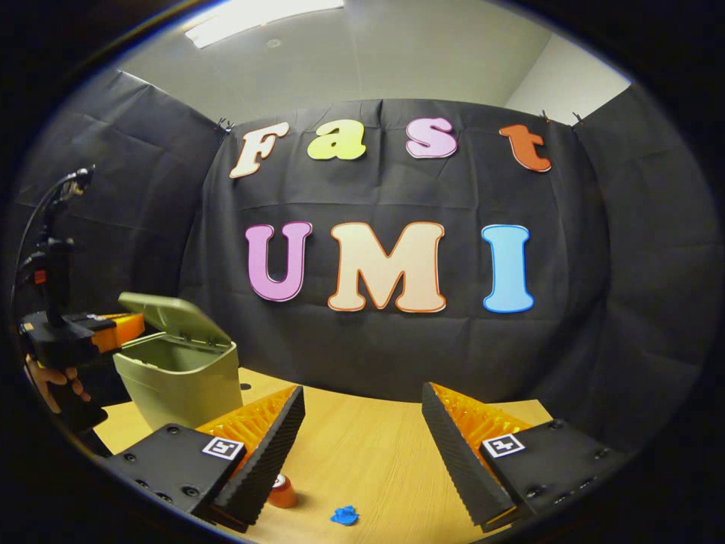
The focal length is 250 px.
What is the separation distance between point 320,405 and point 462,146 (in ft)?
3.504

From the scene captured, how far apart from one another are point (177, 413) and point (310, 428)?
36.4 centimetres

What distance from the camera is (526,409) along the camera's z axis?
0.509 m

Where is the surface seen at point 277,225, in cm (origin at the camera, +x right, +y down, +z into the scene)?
(-29.0, -18.8, 81.4)

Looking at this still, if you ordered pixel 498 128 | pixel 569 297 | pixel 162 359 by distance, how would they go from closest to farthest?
1. pixel 162 359
2. pixel 569 297
3. pixel 498 128

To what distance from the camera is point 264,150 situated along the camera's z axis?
0.932m

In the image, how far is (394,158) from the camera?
79.2 cm

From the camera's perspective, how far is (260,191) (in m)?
0.880

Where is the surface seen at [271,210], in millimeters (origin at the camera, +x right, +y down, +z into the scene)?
(-324, -260, 836)

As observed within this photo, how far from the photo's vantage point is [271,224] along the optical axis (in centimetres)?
82.3

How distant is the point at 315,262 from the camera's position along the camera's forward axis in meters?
0.760

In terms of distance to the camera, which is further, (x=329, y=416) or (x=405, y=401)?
(x=405, y=401)

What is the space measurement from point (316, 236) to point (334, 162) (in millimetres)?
332

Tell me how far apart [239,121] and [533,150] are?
150.9 cm

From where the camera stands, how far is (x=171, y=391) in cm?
22.1

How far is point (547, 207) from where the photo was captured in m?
0.615

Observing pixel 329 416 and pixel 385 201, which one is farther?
pixel 385 201
